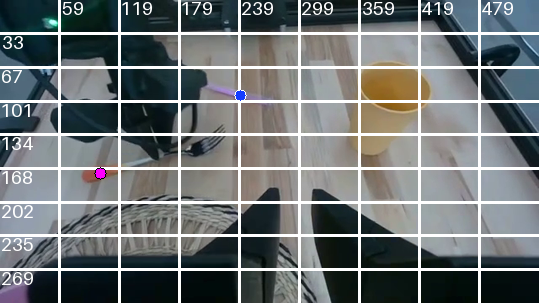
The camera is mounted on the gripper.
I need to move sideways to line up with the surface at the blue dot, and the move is 0.061 meters left.
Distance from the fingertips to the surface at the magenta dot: 0.345 meters.
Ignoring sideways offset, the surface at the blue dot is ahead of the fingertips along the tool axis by 0.341 meters.
